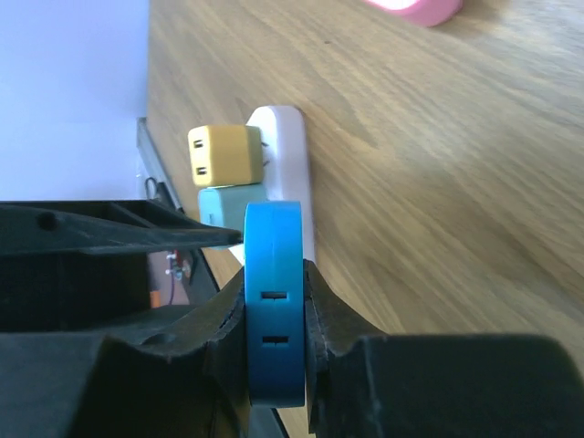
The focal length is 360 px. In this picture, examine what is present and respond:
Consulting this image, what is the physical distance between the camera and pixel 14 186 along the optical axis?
74.5 cm

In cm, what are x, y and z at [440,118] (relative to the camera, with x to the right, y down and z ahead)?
(7.2, -5.1, 17.5)

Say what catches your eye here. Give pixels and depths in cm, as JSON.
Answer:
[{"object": "yellow plug", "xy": [224, 155], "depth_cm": 23.9}, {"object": "blue plug", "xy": [274, 311], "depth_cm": 9.8}, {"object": "white power strip", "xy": [285, 146], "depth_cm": 25.4}, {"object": "teal plug", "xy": [222, 204], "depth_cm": 23.8}]

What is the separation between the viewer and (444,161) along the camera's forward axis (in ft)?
0.581

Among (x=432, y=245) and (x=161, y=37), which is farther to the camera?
(x=161, y=37)

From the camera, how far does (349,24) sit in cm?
21.5

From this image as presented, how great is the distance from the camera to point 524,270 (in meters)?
0.153

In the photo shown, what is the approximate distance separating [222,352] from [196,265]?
50.5 centimetres

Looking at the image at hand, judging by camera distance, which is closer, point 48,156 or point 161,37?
point 161,37

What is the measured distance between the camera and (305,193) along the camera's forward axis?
26.9 cm

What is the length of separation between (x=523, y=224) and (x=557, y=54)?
0.216 ft

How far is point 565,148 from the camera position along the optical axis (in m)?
0.134

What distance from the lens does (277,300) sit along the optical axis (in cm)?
9.9

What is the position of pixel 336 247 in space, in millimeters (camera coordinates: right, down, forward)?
(31, 19, 262)

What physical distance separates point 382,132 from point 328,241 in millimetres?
93

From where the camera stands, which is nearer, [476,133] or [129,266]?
[476,133]

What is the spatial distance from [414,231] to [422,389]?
0.582 feet

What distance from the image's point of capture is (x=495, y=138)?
0.155 metres
